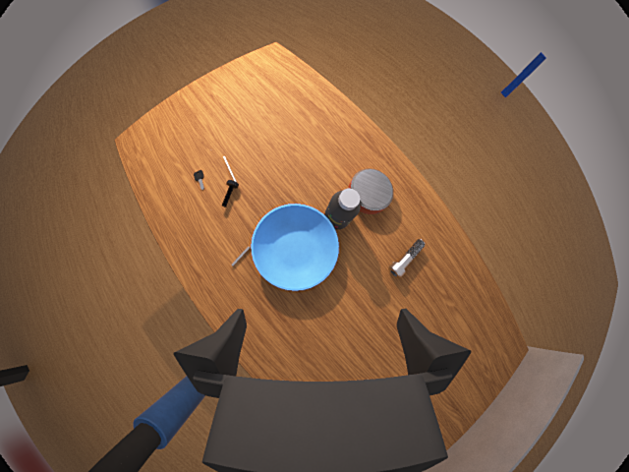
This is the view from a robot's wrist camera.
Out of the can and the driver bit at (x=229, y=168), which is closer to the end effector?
The can.

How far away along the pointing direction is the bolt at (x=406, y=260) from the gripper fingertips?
253mm.

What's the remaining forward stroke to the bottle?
229mm.

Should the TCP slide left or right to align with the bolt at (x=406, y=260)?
Right.

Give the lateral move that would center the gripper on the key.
Left 236mm.

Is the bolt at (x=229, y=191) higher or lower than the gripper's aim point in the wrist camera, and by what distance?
Up 6mm.

